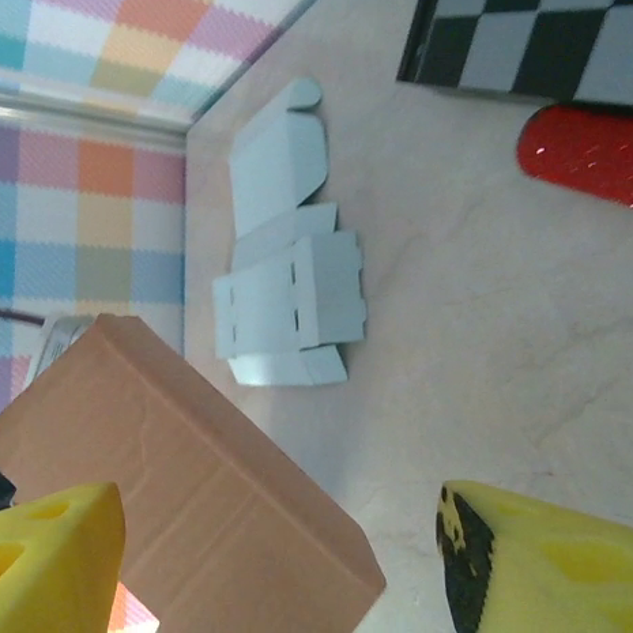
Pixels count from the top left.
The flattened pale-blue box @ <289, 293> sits 16.9 in from the gripper's fingertips.
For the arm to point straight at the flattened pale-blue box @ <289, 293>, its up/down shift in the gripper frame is 5.7 in down.
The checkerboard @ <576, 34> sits 10.9 in from the gripper's fingertips.
